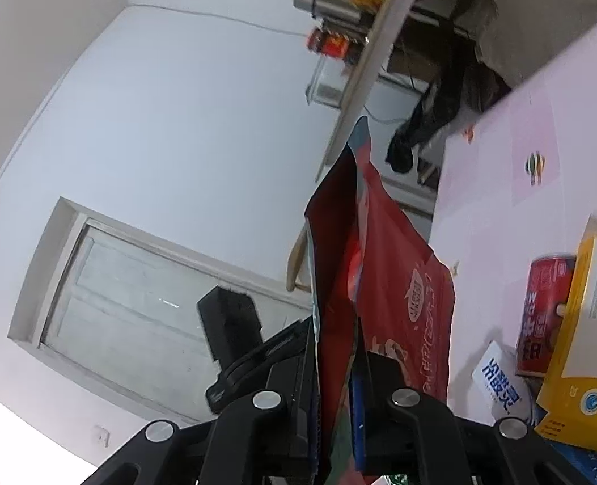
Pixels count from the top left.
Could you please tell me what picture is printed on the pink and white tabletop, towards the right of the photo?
A small, colourful hot-air balloon is printed on it.
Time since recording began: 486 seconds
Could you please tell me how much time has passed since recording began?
486 seconds have passed since recording began.
Tell me the distance from the viewpoint to the surface at (241, 53). I need it in cm.
208
How far is the surface at (431, 19) to the white packet @ (503, 386)? I need it in cm.
191
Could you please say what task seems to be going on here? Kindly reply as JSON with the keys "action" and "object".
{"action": "holding up with a gripper", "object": "red bag"}
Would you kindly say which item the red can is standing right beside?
A yellow packet
Of the surface at (96, 388) and the white packet @ (503, 386), which has the smaller depth?
white packet @ (503, 386)
